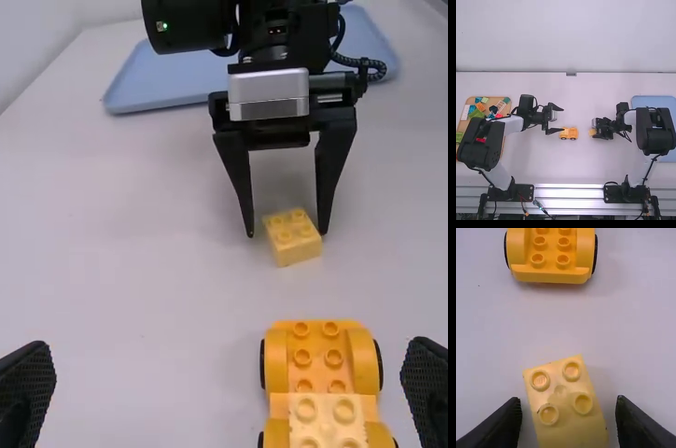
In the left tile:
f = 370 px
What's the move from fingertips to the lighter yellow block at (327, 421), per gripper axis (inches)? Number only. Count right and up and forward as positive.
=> [1.7, -2.7, 1.3]
